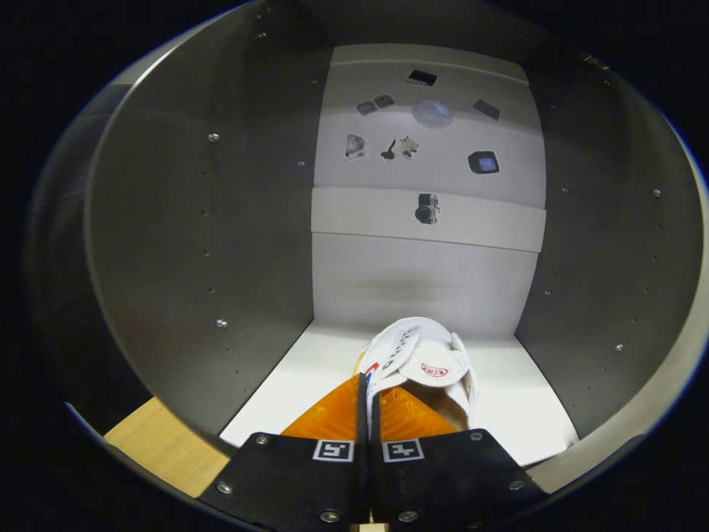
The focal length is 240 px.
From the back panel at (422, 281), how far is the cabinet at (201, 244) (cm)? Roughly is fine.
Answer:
28 cm
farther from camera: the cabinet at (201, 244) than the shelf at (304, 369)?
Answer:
No
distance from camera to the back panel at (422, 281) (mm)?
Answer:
334 mm
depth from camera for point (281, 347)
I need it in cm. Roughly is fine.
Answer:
28 cm
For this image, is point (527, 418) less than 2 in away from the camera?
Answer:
No
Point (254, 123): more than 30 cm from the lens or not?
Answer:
No
